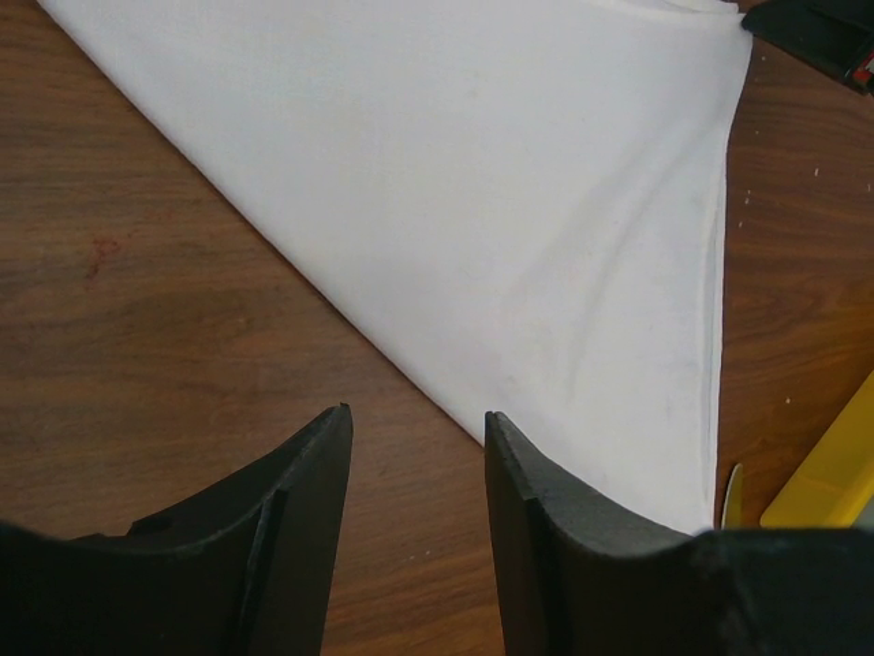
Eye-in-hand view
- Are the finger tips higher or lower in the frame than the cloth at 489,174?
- In the frame, the finger tips appear lower than the cloth at 489,174.
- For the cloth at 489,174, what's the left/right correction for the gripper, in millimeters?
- 34 mm to the right, roughly.
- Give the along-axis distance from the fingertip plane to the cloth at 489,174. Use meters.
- The cloth at 489,174 is 0.185 m ahead.
